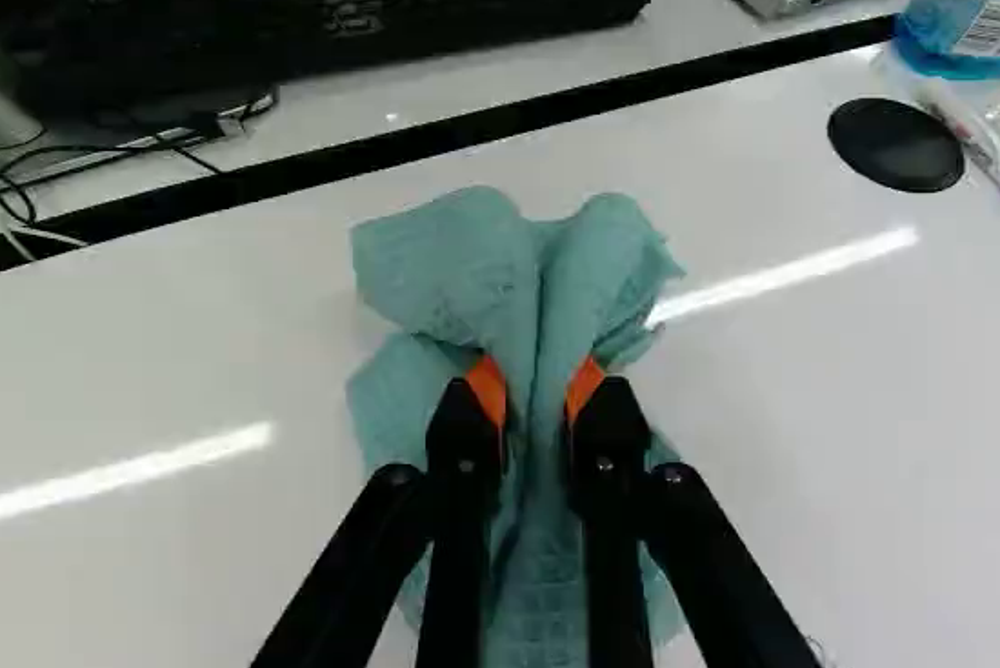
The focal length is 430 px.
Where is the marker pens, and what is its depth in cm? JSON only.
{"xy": [999, 168], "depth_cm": 27.6}
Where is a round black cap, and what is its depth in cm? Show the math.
Location: (897, 144)
Edges: (827, 122), (963, 168)
Apparent span = sqrt((963 - 827)^2 + (168 - 122)^2) = 144 px
Real span ≈ 9.2 cm
Distance from the camera = focal length * real span / apparent span = 430 * 9.2 / 144 = 27.5 cm
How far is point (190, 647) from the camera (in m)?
0.168
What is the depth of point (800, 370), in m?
0.224
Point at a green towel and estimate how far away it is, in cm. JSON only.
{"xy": [455, 272], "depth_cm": 17.8}
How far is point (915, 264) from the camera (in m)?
0.253
